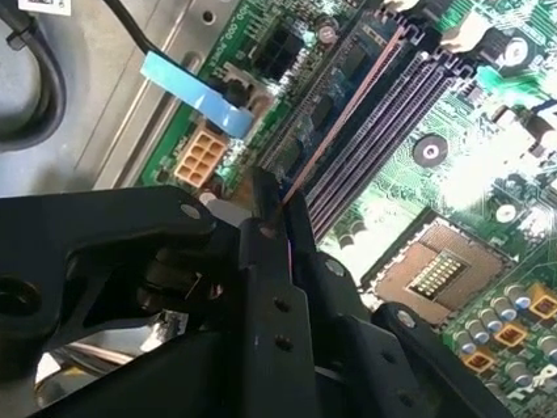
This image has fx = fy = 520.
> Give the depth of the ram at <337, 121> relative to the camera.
16.7 cm.
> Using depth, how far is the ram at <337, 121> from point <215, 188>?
4.6 cm.
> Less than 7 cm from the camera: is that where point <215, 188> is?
Nope.
